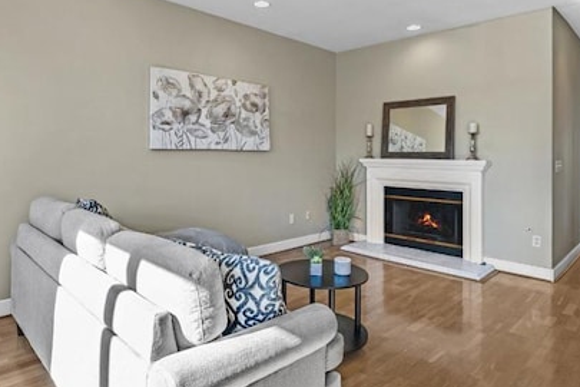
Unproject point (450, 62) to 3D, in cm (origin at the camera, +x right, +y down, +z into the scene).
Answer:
(179, -148, 474)

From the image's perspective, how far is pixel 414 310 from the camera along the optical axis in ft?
11.3

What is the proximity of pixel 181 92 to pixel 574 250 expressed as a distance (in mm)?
4708

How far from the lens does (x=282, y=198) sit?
16.7ft

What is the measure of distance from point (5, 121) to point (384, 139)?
4.08m

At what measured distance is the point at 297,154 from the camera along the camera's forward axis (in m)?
5.24

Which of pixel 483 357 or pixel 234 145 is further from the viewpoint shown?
pixel 234 145

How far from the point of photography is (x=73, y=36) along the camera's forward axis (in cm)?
311

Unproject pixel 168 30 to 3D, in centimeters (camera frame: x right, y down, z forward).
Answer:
(-115, -153, 374)

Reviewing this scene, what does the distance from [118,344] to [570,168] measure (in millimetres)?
5129

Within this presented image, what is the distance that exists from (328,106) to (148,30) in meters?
2.76

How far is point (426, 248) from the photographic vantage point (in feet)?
16.9

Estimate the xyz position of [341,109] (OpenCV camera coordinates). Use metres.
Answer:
(0.69, -1.16, 5.75)

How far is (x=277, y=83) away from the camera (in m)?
4.88

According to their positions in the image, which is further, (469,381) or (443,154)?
(443,154)

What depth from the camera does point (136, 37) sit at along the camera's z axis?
3513 mm

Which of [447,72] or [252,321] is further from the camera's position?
[447,72]

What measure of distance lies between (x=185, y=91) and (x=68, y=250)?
2204mm

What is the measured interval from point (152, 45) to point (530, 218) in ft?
13.1

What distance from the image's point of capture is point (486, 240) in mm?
4678

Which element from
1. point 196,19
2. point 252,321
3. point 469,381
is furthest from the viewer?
point 196,19

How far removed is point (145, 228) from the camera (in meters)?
3.76

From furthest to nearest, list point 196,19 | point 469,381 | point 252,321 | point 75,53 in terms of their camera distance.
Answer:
point 196,19 > point 75,53 > point 469,381 > point 252,321
